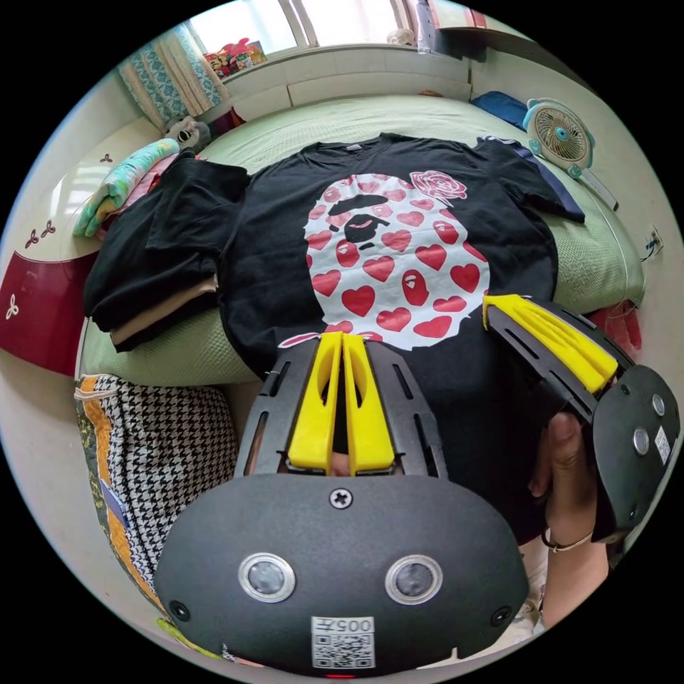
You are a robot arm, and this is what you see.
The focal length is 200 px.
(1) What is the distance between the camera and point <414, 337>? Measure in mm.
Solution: 205
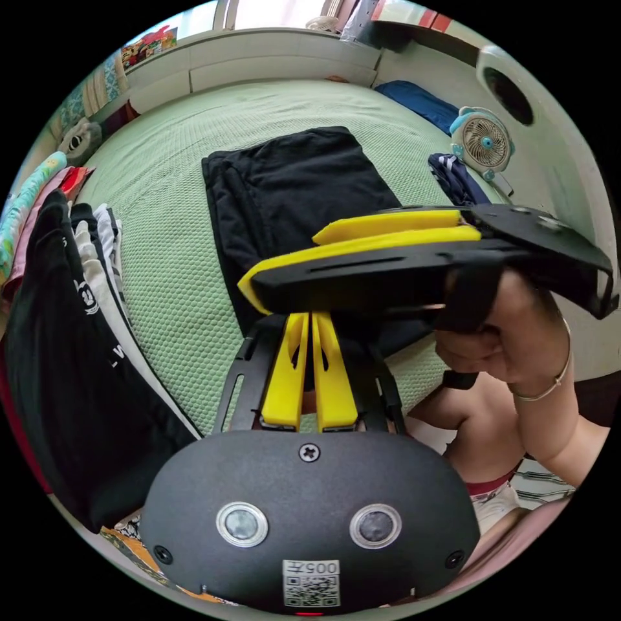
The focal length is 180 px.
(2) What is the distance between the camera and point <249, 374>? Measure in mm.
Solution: 75
